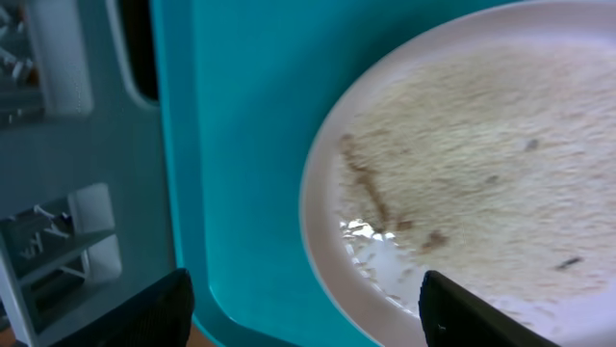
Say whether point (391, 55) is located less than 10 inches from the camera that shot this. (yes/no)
Yes.
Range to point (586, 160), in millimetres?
133
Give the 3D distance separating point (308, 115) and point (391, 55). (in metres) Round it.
0.05
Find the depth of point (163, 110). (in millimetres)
176
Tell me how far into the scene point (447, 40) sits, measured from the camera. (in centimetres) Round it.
13
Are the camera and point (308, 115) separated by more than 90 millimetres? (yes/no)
Yes.
